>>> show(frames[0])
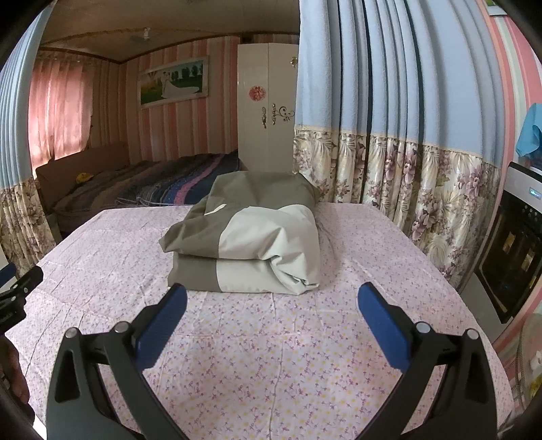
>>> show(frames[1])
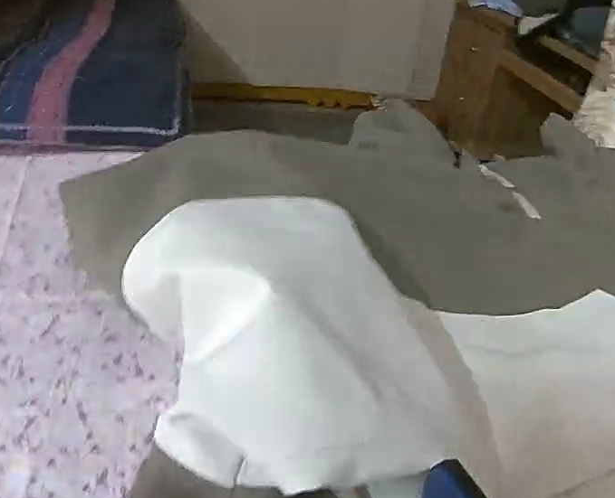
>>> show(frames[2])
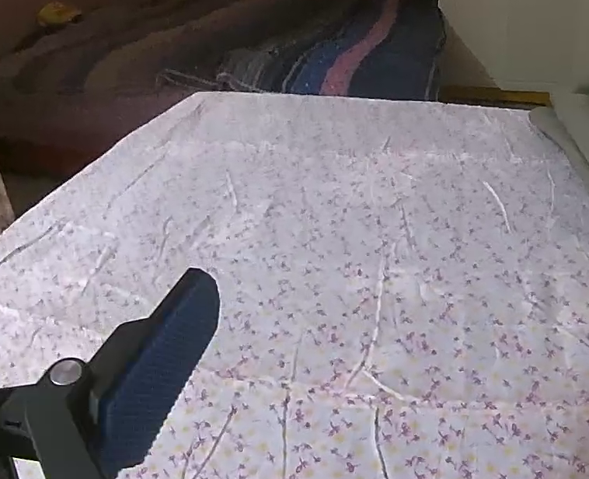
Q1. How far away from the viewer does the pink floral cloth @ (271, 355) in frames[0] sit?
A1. I'd say 8.3in.

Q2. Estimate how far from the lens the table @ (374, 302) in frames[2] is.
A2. About 12.3in from the camera.

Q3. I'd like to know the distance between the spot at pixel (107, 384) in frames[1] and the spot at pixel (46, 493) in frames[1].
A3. About 2.4in apart.

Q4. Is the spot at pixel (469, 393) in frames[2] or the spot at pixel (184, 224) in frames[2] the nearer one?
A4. It's the spot at pixel (469, 393) in frames[2].

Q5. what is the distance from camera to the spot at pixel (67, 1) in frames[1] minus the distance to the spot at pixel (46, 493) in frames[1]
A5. Around 68.2in, I think.

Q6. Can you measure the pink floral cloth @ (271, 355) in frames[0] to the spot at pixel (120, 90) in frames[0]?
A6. Just about 171.8in.

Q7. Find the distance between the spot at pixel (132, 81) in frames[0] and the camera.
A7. Estimated at 95.3in.

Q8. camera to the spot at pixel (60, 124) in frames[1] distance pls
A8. Approximately 42.6in.

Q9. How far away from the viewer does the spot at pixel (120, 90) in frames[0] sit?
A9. Close to 96.1in.

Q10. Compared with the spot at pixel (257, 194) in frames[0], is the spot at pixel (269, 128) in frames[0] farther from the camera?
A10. yes

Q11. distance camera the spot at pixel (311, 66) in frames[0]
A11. Somewhere near 19.2in.

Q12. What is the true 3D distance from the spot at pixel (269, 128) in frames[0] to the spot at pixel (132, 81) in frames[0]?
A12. That's roughly 108.4in.

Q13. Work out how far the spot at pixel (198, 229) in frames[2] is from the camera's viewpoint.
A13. Approximately 15.7in.

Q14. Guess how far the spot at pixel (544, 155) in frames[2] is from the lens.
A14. 17.9in from the camera.

